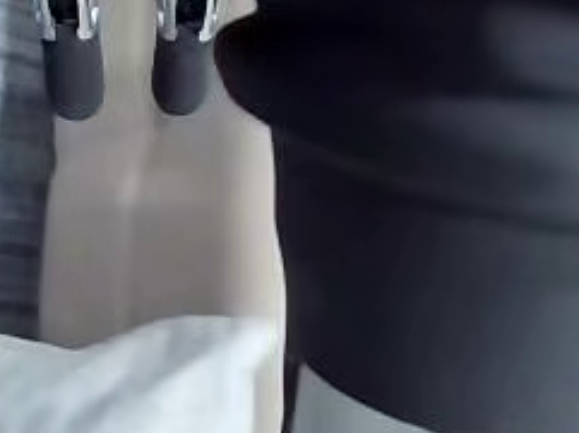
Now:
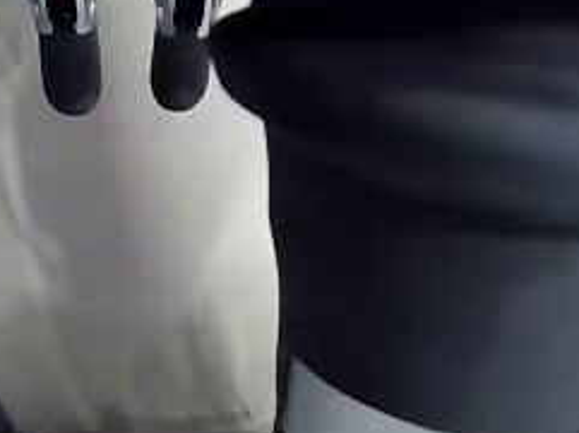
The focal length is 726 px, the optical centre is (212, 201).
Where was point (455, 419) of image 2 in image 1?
on the gripper
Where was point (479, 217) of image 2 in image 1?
on the gripper
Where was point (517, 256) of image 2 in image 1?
on the gripper
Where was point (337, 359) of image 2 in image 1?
on the gripper
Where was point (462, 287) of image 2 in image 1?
on the gripper
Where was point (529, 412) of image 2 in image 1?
on the gripper
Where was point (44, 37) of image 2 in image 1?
on the gripper
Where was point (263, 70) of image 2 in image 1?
on the gripper
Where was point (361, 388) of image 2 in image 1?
on the gripper
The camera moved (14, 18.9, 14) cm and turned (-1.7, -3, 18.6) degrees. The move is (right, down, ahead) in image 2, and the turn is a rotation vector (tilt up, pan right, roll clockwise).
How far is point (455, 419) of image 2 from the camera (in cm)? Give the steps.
Match in image 1: it moves with the camera, so can't triangulate
Depth ≈ 6.0 cm
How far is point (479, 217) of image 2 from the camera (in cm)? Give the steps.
Match in image 1: it moves with the camera, so can't triangulate
Depth ≈ 5.3 cm
